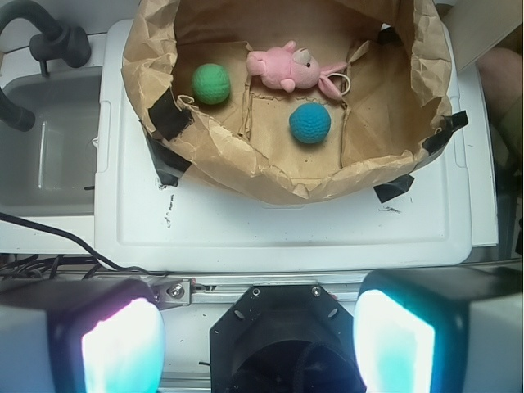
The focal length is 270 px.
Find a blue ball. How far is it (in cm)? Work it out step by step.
Position in the image: (309, 122)
Endpoints: (310, 102), (310, 144)
Apparent span = 144 - 102 = 42 px
Actual span ≈ 4.2 cm
Distance from the camera = focal length * actual span / apparent span = 270 * 4.2 / 42 = 27.0 cm
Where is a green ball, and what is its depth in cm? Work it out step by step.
Position in the image: (212, 83)
Endpoints: (211, 63), (211, 105)
Apparent span = 105 - 63 = 42 px
Actual span ≈ 4.4 cm
Distance from the camera = focal length * actual span / apparent span = 270 * 4.4 / 42 = 28.3 cm
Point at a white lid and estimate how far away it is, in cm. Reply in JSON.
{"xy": [287, 225], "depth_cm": 28.8}
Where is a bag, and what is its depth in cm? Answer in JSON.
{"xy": [270, 175], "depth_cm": 17.1}
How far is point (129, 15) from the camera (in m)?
0.309
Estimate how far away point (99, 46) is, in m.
0.322
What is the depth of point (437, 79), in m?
0.195
